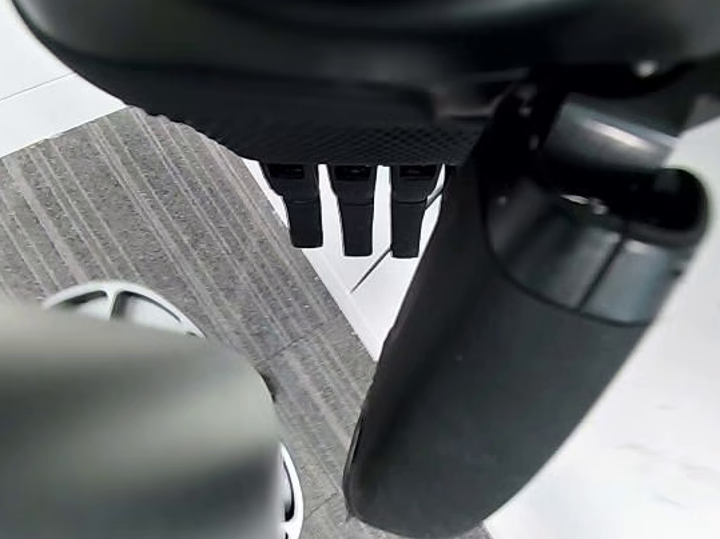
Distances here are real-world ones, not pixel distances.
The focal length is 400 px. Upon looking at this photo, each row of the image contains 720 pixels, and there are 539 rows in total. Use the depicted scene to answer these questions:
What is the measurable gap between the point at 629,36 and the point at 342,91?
0.032m

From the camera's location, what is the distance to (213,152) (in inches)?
27.01

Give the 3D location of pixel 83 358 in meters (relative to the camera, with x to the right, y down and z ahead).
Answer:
(-0.054, 0.018, 0.081)

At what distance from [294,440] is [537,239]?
630 millimetres

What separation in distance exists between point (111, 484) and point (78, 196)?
69.5cm

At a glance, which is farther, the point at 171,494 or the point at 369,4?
the point at 171,494

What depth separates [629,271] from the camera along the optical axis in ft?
0.121

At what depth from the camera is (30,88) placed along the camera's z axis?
531 mm

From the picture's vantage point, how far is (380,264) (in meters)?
0.405

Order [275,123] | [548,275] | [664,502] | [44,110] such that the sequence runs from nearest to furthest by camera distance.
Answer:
[548,275], [275,123], [664,502], [44,110]

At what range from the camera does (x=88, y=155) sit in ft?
2.111

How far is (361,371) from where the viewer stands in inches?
25.30

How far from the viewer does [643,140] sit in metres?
0.040

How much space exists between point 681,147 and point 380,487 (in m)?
0.127

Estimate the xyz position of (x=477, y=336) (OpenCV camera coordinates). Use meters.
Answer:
(0.013, 0.008, 0.044)

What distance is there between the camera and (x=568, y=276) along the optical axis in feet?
0.125

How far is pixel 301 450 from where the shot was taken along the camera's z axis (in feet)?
1.962

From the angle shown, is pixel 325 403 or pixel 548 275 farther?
pixel 325 403

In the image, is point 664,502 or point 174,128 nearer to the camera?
point 664,502

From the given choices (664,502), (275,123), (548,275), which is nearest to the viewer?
(548,275)

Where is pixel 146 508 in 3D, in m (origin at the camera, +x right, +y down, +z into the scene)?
(-0.034, 0.038, 0.064)

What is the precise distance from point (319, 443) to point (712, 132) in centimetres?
60.6
